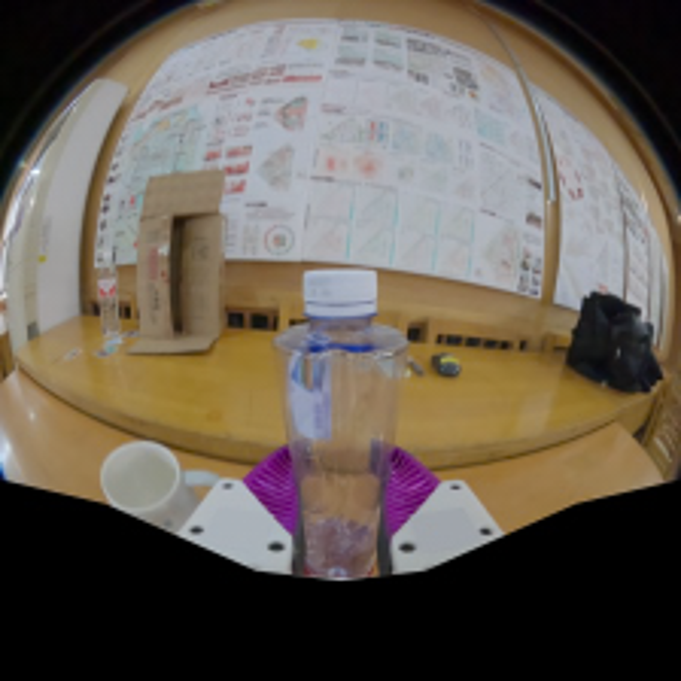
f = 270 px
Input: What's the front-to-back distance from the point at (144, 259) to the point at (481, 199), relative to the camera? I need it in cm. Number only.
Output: 18.1
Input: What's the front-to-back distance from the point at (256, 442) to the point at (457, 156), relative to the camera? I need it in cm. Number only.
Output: 32.0
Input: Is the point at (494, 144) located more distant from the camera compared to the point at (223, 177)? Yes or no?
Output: yes
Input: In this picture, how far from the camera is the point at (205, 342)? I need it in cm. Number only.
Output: 53.9
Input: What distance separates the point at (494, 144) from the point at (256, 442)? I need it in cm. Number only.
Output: 103.9
